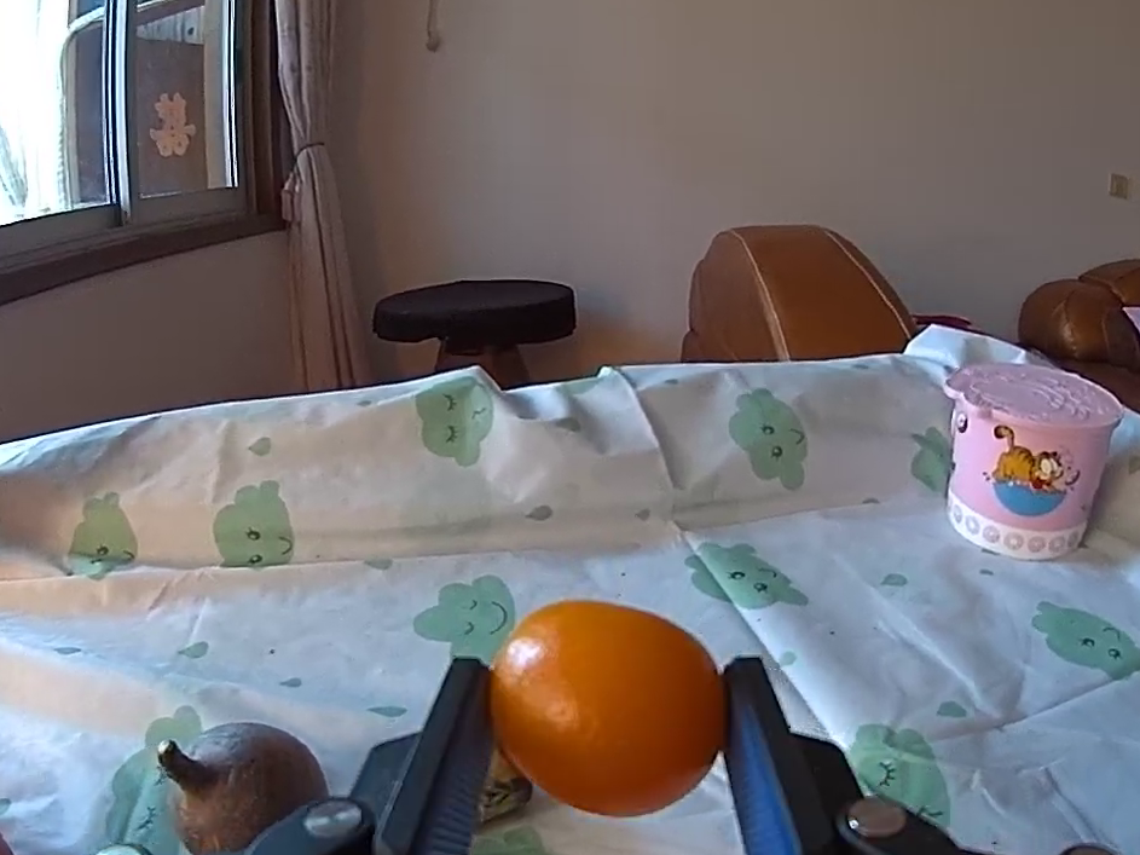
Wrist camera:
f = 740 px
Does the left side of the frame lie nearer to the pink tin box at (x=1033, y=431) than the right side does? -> No.
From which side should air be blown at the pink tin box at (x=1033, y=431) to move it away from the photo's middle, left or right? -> Left.
